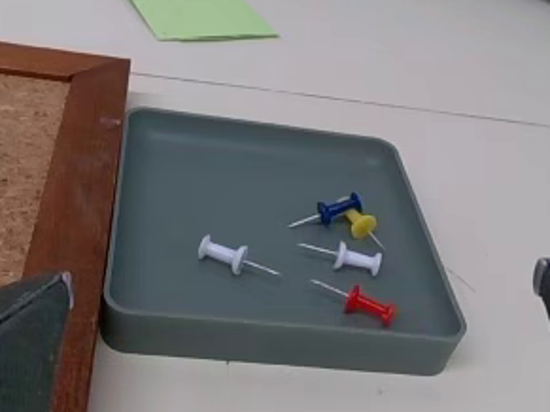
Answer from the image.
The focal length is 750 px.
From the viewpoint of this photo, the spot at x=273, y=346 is 18.6 cm away.
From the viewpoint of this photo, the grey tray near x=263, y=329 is 18.1 cm away.
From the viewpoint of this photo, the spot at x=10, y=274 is 16.9 cm away.
